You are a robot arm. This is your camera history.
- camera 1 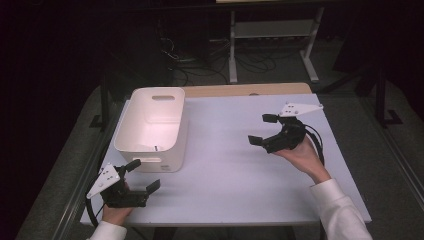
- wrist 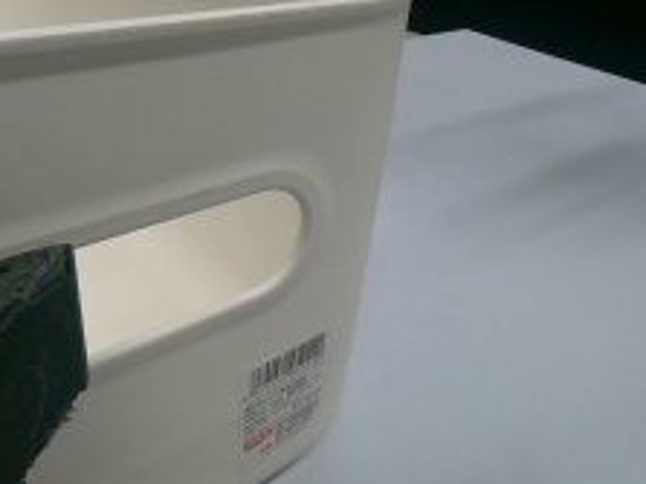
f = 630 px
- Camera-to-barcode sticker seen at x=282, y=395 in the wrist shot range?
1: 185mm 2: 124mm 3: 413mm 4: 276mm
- 1: 185mm
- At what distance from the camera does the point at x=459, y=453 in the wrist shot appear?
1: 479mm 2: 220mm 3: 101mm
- 2: 220mm
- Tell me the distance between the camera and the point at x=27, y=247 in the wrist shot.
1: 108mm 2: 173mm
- 1: 108mm
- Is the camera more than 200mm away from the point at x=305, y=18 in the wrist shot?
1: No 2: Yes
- 1: No
